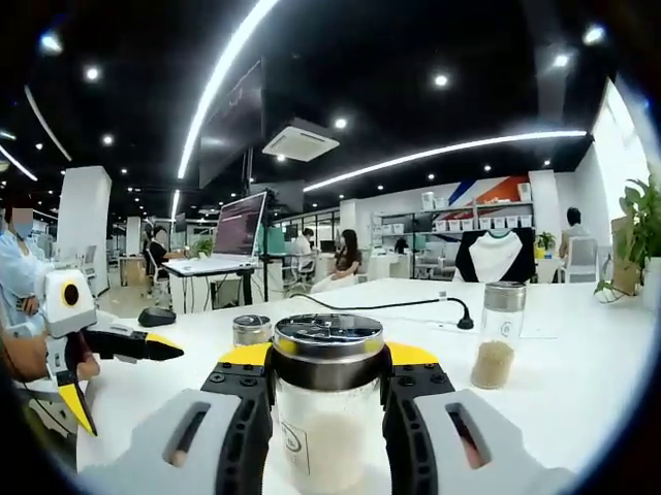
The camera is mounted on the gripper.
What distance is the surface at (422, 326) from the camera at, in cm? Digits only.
40
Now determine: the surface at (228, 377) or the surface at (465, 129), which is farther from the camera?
surface at (465, 129)
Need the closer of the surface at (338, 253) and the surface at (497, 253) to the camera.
surface at (497, 253)
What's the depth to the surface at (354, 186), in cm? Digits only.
544
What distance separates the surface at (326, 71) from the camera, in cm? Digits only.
189
